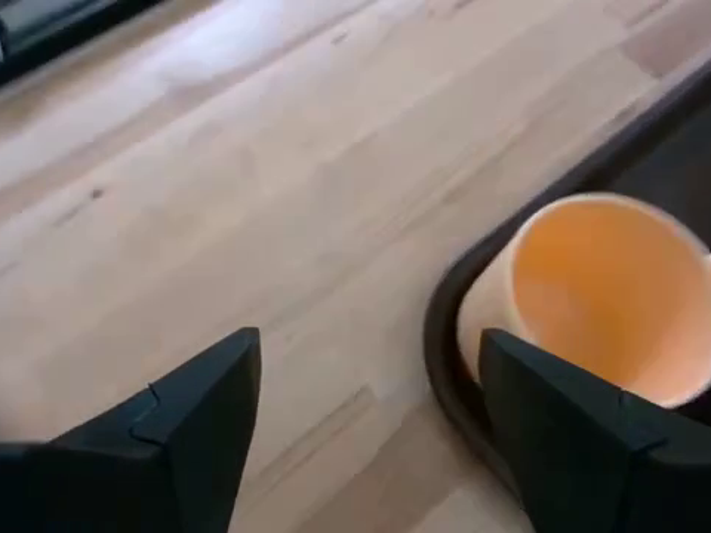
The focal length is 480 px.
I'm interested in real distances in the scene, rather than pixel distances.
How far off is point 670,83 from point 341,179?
0.246 m

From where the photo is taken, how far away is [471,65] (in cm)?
34.1

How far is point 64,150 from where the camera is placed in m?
0.298

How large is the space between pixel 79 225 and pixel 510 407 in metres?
0.276

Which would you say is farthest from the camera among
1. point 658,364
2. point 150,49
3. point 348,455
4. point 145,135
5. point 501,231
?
point 150,49

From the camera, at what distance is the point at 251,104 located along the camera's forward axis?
319 mm

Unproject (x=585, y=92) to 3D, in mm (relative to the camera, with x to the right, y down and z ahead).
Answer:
(159, -120, 338)

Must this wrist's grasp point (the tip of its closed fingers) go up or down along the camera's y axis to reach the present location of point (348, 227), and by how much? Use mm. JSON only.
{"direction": "up", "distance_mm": 44}

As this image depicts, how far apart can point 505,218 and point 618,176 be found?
78mm

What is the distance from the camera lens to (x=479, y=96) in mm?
332

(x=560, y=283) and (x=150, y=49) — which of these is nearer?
(x=560, y=283)

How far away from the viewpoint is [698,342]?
0.620ft

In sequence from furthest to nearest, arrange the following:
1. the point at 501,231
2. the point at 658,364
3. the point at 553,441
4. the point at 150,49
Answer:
1. the point at 150,49
2. the point at 501,231
3. the point at 658,364
4. the point at 553,441

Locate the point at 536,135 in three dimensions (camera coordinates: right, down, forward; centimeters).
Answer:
(12.0, -8.7, 32.3)

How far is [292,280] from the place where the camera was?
0.909 feet

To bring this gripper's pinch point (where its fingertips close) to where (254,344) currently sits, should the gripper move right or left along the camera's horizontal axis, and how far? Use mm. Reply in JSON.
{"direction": "left", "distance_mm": 26}

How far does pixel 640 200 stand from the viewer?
30.6 centimetres

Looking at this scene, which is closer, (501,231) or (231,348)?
(231,348)

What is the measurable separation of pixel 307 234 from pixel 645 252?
17.2 cm

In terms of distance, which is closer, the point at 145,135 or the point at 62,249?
the point at 62,249

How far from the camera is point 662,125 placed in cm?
31.7

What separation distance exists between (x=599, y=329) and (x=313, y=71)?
24.2 cm

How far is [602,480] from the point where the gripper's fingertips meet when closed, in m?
0.052

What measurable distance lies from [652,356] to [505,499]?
0.100m

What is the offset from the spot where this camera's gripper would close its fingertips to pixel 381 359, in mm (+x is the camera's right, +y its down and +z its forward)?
(9, 31, 155)

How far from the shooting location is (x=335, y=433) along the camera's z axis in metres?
0.249

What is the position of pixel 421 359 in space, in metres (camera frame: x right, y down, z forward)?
(0.036, 0.051, 0.266)
